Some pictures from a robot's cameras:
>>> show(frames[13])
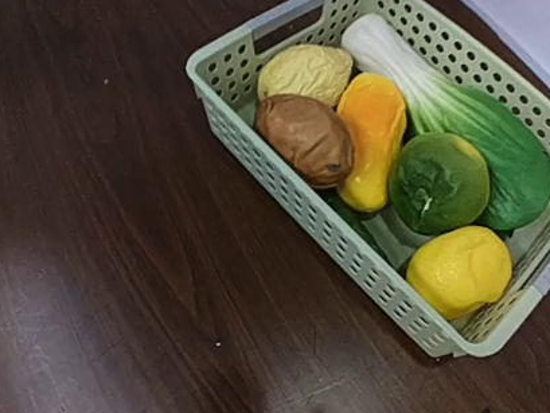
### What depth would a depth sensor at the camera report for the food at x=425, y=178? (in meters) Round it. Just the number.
0.29

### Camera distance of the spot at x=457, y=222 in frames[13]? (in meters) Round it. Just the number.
0.29

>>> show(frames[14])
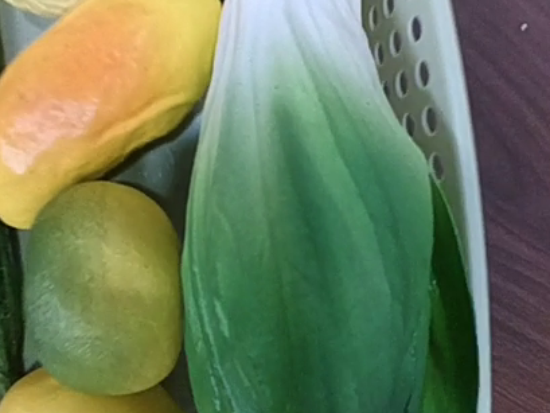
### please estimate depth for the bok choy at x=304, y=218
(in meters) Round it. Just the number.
0.08

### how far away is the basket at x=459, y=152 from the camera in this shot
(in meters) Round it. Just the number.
0.12

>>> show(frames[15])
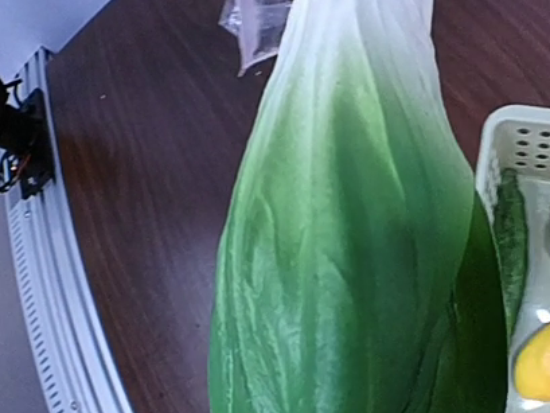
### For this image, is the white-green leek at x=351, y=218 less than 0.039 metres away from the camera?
Nope.

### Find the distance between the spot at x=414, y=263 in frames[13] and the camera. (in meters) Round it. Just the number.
0.30

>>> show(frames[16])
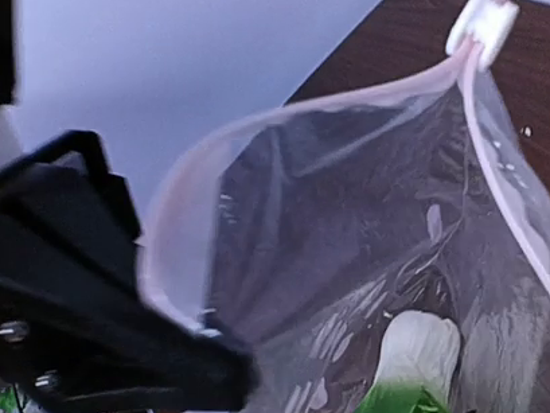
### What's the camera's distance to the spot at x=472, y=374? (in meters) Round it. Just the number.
0.31

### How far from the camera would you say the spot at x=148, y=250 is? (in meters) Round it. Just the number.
0.09

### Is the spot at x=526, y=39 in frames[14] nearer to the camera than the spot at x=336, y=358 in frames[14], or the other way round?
spot at x=336, y=358 in frames[14]

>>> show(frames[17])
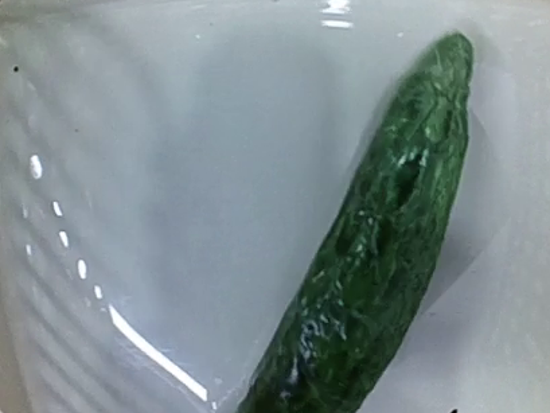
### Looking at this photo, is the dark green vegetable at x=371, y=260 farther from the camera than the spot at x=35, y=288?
Nope.

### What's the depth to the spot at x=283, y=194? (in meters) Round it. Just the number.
0.12

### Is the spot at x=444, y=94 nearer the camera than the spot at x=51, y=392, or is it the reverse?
spot at x=444, y=94

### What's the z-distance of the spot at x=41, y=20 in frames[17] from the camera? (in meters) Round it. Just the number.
0.12

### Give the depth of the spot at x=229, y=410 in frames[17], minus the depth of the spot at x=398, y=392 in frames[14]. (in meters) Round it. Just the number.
0.05

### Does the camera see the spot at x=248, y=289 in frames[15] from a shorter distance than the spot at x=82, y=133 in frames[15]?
Yep.

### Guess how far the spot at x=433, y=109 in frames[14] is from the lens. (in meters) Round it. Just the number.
0.13

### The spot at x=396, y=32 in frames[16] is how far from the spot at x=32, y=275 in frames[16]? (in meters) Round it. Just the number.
0.60

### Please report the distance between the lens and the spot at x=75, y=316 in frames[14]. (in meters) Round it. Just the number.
0.12

